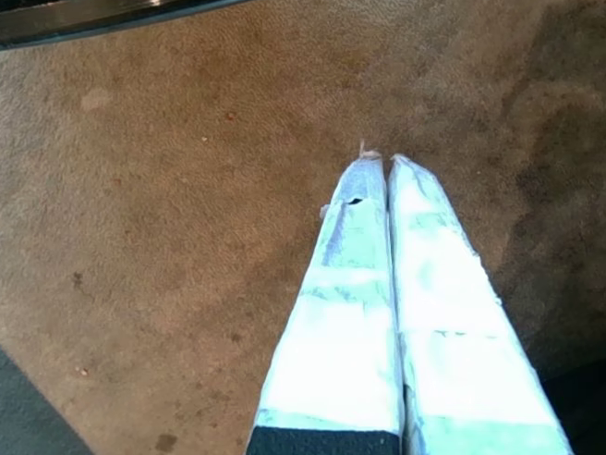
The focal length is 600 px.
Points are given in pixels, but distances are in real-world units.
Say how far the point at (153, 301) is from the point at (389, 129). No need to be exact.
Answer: 28 cm.
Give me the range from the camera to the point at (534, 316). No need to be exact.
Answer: 57 cm.
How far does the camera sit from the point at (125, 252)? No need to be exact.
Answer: 58 cm.
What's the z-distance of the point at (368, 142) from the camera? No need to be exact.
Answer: 54 cm.
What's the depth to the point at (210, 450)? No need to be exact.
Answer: 63 cm.
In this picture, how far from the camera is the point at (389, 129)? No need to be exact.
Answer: 54 cm.
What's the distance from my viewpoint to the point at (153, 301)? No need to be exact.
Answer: 59 cm.
